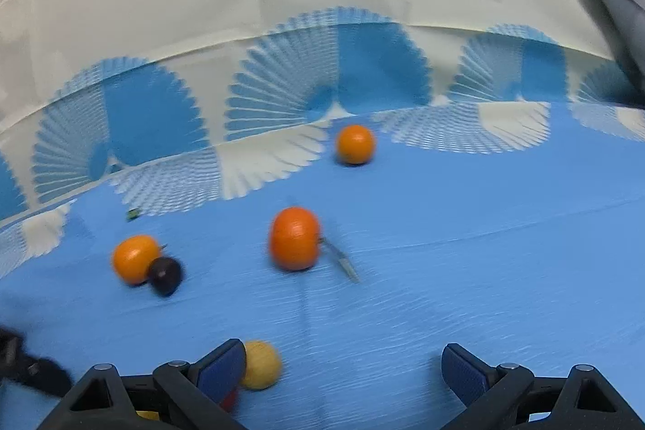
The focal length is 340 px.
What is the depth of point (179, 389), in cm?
7.6
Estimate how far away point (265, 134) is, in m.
0.341
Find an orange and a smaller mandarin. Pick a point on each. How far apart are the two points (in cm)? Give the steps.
Orange: at (295, 227), depth: about 19.9 cm
Smaller mandarin: at (356, 141), depth: about 29.4 cm
Gap in the image plane: about 9.8 cm
Depth gap = 29.4 - 19.9 = 9.5 cm
Total distance = sqrt(gap in the image plane^2 + depth gap^2) = sqrt(9.8^2 + 9.5^2) = 13.6 cm
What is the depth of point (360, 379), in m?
0.156
